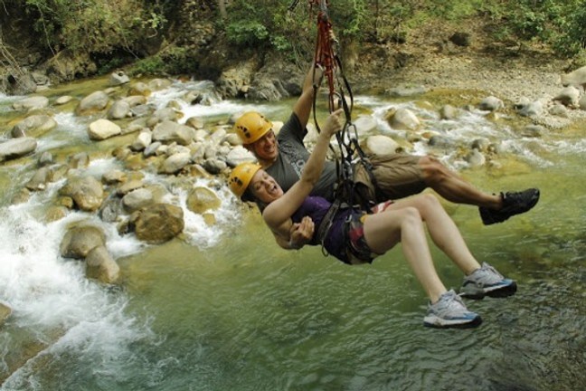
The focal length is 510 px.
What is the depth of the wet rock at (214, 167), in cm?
822.7
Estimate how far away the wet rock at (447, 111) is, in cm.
976.6
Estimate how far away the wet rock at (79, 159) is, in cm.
884.4
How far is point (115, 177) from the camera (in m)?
8.188
